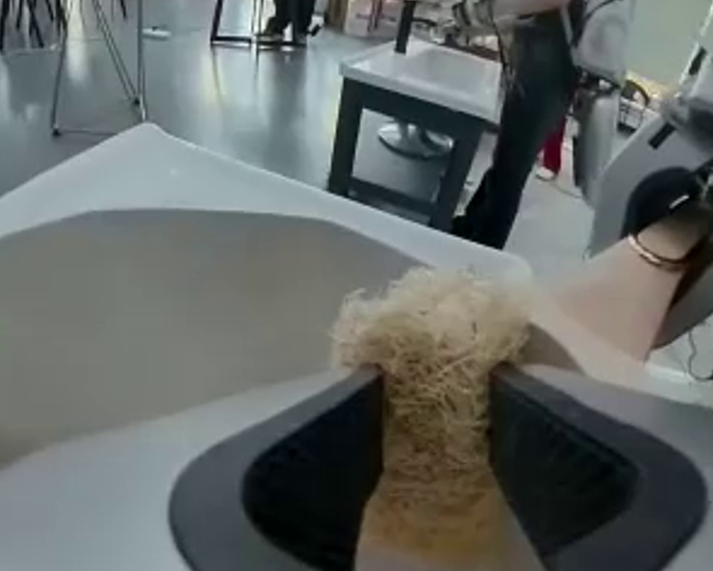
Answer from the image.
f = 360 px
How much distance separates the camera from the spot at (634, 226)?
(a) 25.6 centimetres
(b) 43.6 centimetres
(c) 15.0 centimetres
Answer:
(c)
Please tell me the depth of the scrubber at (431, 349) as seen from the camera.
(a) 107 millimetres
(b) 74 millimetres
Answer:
(a)
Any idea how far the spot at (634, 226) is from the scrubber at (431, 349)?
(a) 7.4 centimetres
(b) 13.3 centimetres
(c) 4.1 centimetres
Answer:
(b)
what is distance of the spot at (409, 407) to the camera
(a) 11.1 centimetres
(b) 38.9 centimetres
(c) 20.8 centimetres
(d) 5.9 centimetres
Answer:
(a)
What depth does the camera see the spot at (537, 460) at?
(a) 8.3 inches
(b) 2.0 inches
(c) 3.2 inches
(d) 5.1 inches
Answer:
(c)
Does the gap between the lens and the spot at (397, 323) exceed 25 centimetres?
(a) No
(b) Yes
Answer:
(a)
